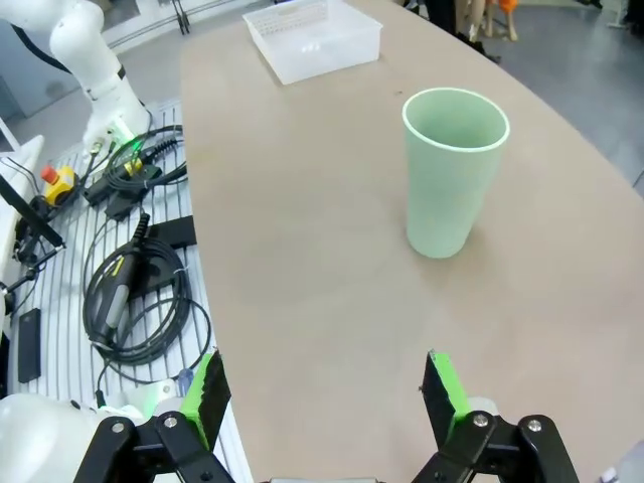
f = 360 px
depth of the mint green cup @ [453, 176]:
27 centimetres
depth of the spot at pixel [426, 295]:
36 centimetres
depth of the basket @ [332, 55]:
60 centimetres
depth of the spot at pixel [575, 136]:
46 centimetres
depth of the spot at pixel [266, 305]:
37 centimetres
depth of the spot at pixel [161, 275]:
58 centimetres
